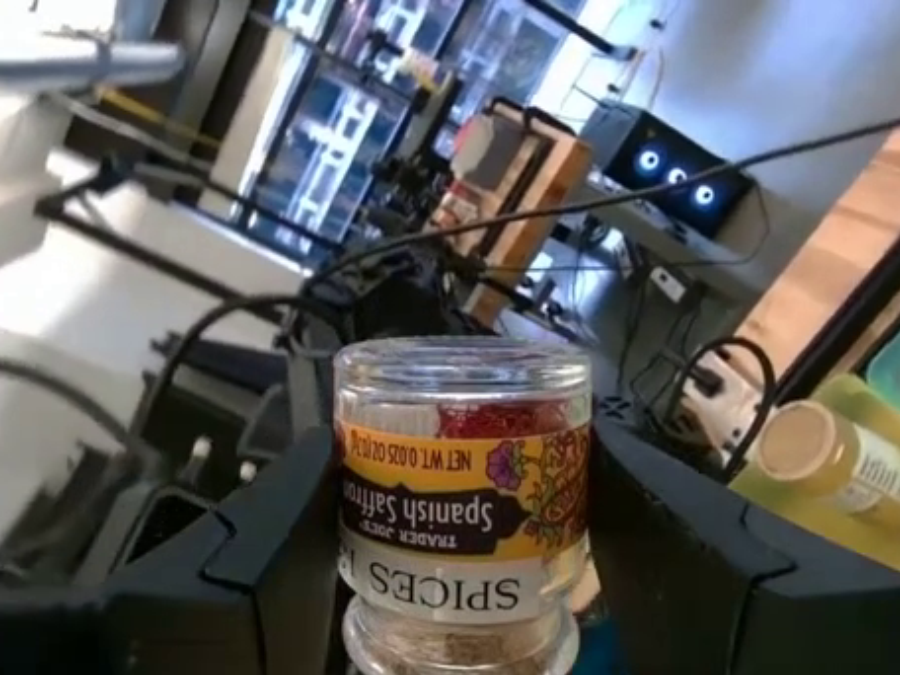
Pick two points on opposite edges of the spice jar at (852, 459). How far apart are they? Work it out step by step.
Real size ≈ 5.5 cm
Edges: (832, 504), (866, 428)
Apparent size = sqrt((866 - 832)^2 + (504 - 428)^2) = 83 px
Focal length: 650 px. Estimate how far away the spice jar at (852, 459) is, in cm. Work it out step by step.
Distance = focal length * real size / apparent size = 650 * 5.5 / 83 = 43.1 cm
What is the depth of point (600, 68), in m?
3.341
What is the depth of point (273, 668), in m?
0.061
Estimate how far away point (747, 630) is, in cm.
6.2
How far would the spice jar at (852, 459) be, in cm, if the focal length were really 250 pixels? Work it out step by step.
Distance = focal length * real size / apparent size = 250 * 5.5 / 83 = 16.6 cm
